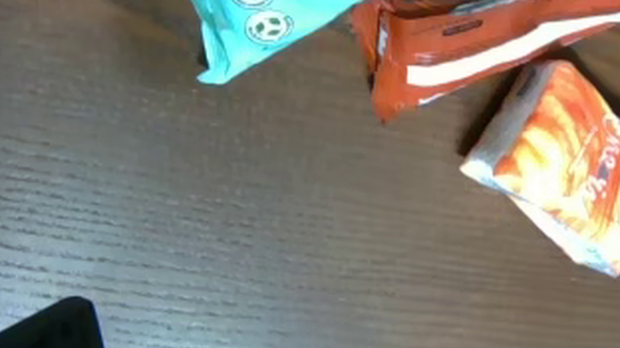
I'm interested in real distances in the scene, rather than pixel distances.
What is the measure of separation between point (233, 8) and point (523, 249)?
153mm

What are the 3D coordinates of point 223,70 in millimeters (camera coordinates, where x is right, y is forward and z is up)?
(-26, 205, 32)

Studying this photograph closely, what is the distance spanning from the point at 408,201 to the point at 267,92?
0.068 metres

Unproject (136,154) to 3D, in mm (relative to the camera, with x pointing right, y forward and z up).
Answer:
(-56, 223, 7)

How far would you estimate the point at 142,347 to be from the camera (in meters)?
0.237

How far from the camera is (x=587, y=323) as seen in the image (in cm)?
27.3

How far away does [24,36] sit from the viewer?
0.686ft

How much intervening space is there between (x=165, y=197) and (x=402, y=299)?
96 millimetres

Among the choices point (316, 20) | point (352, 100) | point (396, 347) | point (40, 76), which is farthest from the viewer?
point (396, 347)

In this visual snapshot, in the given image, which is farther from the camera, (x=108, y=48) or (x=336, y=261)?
(x=336, y=261)

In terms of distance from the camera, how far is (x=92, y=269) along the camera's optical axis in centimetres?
22.8

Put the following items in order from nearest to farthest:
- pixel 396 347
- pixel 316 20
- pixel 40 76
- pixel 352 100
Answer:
pixel 316 20
pixel 40 76
pixel 352 100
pixel 396 347

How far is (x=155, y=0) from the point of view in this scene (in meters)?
0.214

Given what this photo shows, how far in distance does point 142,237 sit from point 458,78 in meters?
0.120

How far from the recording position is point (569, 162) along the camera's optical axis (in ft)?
0.706

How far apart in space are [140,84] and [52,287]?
71mm

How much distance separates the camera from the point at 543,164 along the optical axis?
214mm

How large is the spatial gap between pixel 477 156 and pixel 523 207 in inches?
1.22

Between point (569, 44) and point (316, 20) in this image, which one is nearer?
point (316, 20)

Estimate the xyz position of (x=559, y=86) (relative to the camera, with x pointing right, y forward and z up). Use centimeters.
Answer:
(8.7, 21.5, 3.0)

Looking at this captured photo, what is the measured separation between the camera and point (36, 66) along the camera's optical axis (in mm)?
212

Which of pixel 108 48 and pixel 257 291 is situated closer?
pixel 108 48

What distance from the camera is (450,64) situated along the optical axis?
0.211 meters
